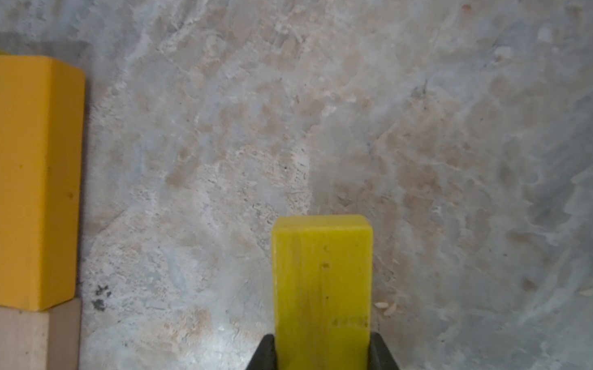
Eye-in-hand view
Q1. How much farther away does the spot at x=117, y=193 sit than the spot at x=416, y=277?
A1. 2.2 centimeters

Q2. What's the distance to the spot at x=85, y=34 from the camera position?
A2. 13.1 centimeters

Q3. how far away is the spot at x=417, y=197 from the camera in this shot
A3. 10.6 centimeters

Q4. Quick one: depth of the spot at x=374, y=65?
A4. 10.9 centimeters

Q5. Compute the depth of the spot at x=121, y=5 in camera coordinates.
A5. 12.8 centimeters

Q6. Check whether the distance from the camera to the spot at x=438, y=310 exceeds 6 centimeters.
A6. yes

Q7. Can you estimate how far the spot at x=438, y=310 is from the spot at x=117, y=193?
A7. 14.5 centimeters

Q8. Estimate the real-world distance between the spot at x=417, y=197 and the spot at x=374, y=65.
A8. 5.3 centimeters

